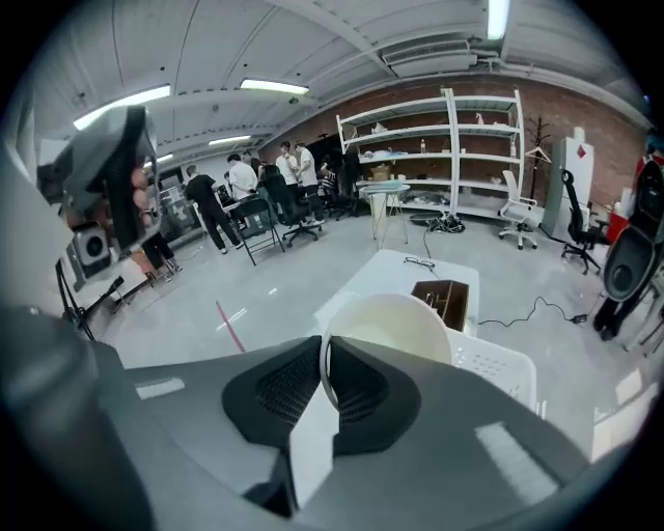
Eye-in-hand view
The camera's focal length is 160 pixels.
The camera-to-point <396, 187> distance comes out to 1.34 meters.
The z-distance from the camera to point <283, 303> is 1.29 meters.
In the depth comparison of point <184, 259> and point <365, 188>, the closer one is point <365, 188>.
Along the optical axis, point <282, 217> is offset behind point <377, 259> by 1.33 meters.
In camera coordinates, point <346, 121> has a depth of 2.45 meters.
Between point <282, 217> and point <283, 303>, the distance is 1.30 meters.
